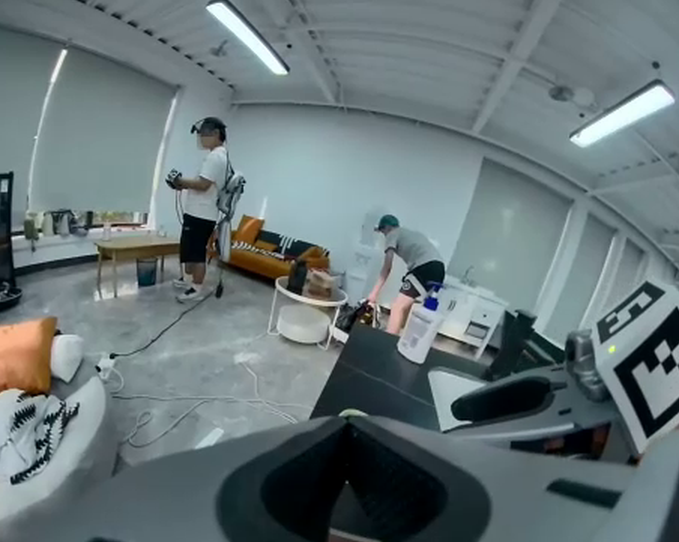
The spot at (484, 329): less than 1.5 meters from camera? Yes or no?
No
The spot at (537, 292): less than 6 meters from camera? Yes or no?
Yes
The spot at (445, 122): less than 1.8 meters from camera? Yes or no?
No
The spot at (265, 234): less than 1.5 meters from camera? Yes or no?
No
The spot at (205, 428): less than 0.5 meters from camera? Yes or no?
No
The spot at (436, 176): less than 2 meters from camera? Yes or no?
No
Give me the depth of the spot at (137, 322).
That's 1.33 meters.
